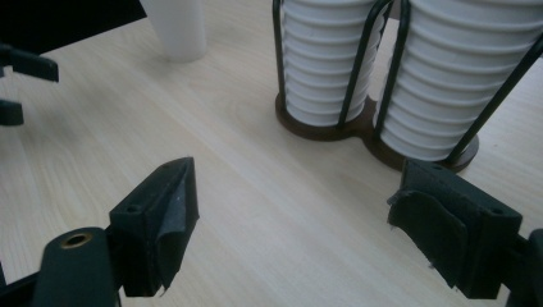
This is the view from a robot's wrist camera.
distance from camera to the spot at pixel (331, 122)? In inches, please. A rough figure will do. Reply in plain English.
Its depth is about 11 in.
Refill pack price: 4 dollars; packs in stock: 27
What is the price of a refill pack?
4 dollars
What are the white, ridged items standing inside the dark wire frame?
Stacks of cups
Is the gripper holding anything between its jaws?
No, there is nothing between the jaws.
Camera-to-spot at pixel (117, 69) range? In inches, please. A rough figure will do. Reply in plain English.
That's 16 in.
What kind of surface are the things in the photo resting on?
They are on a light, wood-grain tabletop.
